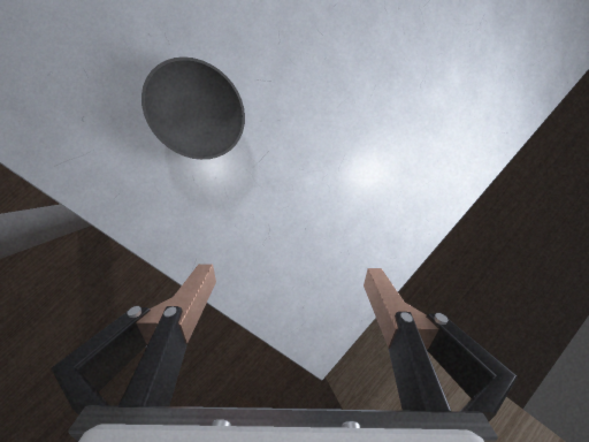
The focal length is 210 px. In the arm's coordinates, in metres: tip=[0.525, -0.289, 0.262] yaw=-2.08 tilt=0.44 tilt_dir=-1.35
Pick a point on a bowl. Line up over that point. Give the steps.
Bowl: pixel (192, 108)
Spot straight below the gripper: (248, 219)
Gap right in the picture ≈ -0.064 m
Gap up in the picture ≈ 0.136 m
Picture right, in the arm's axes = (cos(yaw), sin(yaw)) = (cos(-2.08), sin(-2.08)) = (-0.487, -0.873)
Picture up, in the arm's axes = (-sin(yaw), cos(yaw)) = (0.873, -0.487)
Move = gap right · picture right + gap up · picture up = -0.064 · (-0.487, -0.873) + 0.136 · (0.873, -0.487) = (0.150, -0.010) m
New position = tip + move = (0.525, -0.289) + (0.150, -0.010) = (0.675, -0.299) m
Distance to move = √(0.150² + (-0.010)²) = 0.150 m
Lined up before moving (within 0.02 m)? 0.150 ≥ 0.02, so no
